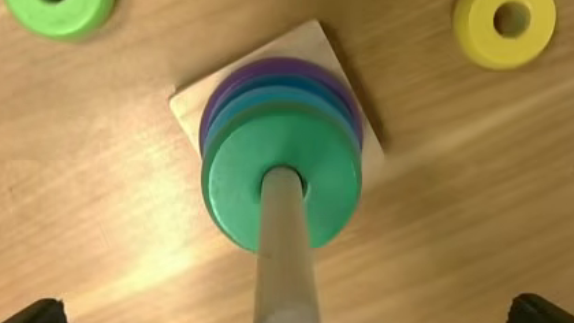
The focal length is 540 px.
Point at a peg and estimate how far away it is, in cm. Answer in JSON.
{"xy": [287, 268], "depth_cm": 12.1}
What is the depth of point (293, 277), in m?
0.118
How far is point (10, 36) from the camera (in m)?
0.273
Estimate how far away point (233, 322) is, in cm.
31.5
